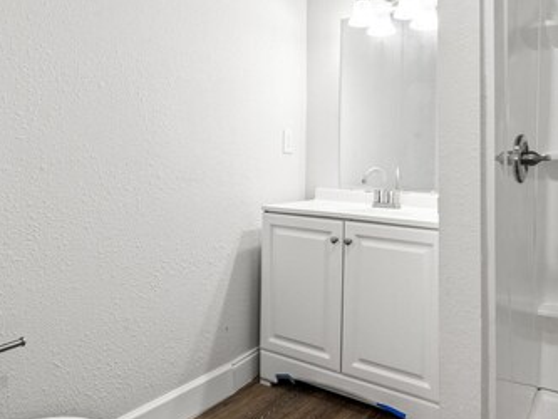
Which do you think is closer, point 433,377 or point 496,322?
point 496,322

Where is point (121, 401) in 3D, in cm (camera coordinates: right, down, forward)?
(-55, 68, 185)

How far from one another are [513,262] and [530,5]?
0.94m

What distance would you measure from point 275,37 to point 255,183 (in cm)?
75

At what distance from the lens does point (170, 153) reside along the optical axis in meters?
1.93

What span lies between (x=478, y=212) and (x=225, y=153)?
1208 millimetres

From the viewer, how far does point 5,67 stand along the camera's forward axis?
1449mm

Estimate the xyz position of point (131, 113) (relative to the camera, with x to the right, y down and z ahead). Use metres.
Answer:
(-0.53, -0.36, 1.78)

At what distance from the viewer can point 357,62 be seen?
235cm

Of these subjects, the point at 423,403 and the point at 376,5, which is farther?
the point at 376,5

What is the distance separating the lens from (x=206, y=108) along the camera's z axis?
206 centimetres

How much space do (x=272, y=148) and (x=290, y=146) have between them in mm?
146

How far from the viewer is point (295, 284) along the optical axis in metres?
2.19

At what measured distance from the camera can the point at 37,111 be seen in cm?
153

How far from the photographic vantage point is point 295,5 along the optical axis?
2.45 m

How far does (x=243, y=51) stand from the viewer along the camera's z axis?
218cm

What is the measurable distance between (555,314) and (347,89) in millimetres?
1434

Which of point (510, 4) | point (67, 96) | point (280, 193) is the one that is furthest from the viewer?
point (280, 193)

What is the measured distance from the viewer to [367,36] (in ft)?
7.54

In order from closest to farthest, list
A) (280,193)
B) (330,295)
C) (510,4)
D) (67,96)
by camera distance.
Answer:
(510,4) < (67,96) < (330,295) < (280,193)

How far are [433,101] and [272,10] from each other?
0.93 meters

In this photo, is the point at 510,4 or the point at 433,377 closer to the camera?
the point at 510,4

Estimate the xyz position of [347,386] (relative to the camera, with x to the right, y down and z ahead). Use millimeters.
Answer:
(306, 743, 2052)
